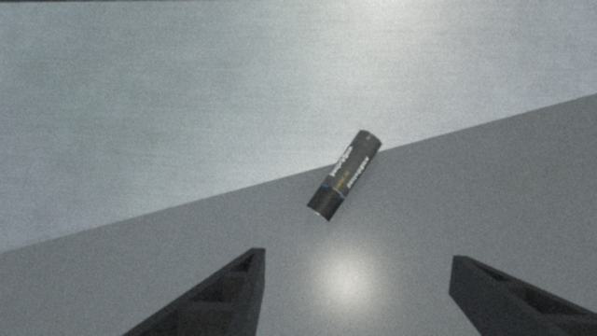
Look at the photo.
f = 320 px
I want to know the distance between the gripper fingertips and the battery at (x=344, y=175). Tell me briefly.
Answer: I'd put it at 2.5 inches.
Estimate the straight-line distance from the gripper tips to pixel (x=287, y=111). Tell me briefly.
Answer: 4.4 inches.
so is pixel (x=534, y=263) left of the tool tip or what
Answer: no
What's the forward offset of pixel (x=534, y=263) from the fingertips along the tool axis? Tell me briefly.
Answer: Approx. 1.9 inches.
left or right of the jaws: pixel (x=461, y=248)
Tell me briefly.
Answer: Right for pixel (x=461, y=248).
From this vantage point, how far off is pixel (x=461, y=248)? Tell me briefly.
Answer: Around 6.3 inches.
